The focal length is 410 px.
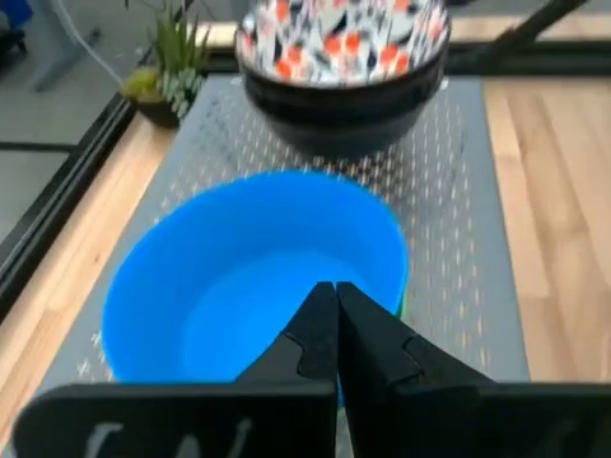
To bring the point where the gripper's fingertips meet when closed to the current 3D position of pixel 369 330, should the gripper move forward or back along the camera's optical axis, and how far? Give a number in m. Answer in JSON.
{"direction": "back", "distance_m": 0.032}

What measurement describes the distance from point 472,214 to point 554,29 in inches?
23.51

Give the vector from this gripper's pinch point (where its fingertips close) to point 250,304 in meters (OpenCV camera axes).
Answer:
(-0.034, 0.014, 0.079)

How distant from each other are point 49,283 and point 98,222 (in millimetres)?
88

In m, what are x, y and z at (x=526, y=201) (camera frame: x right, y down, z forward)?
(0.239, -0.030, 0.448)

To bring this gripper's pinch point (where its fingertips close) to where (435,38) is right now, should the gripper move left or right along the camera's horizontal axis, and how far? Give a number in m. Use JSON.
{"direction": "right", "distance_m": 0.063}

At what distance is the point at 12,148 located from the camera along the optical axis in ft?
7.31

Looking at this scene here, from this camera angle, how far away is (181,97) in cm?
53.5

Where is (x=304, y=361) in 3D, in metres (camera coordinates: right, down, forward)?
(0.000, 0.021, 0.065)

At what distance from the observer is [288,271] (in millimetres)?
199

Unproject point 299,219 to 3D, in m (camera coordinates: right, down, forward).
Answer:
(-0.003, -0.004, 0.198)

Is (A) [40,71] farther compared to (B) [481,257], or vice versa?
(A) [40,71]

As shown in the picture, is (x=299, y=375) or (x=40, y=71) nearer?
(x=299, y=375)

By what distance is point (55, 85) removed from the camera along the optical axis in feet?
8.58

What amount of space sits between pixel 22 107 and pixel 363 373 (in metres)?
3.08

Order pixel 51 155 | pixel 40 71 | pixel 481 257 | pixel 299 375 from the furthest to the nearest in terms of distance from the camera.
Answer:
pixel 40 71, pixel 51 155, pixel 481 257, pixel 299 375

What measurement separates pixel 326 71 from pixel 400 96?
9.0cm

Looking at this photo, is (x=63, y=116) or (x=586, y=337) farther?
(x=63, y=116)

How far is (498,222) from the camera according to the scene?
0.24 metres

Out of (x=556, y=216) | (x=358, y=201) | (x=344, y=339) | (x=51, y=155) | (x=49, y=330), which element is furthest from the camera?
(x=51, y=155)

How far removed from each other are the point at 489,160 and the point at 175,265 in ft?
0.68

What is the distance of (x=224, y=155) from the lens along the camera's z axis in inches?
11.78

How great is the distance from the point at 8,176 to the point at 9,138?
36.2 cm

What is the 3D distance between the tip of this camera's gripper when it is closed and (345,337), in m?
0.02

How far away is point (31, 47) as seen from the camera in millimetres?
2998

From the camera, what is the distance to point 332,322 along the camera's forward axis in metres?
0.08

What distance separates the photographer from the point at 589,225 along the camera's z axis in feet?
1.38
